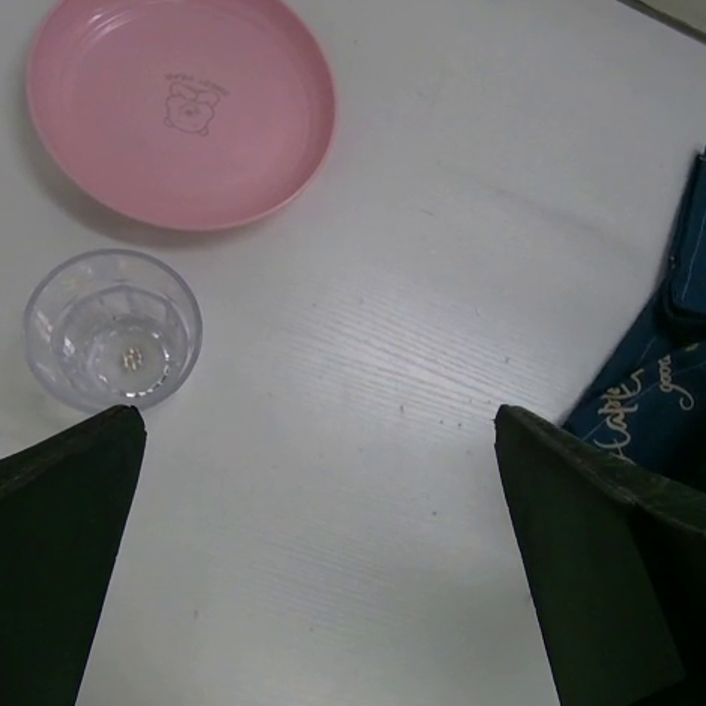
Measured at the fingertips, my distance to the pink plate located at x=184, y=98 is 34 cm.
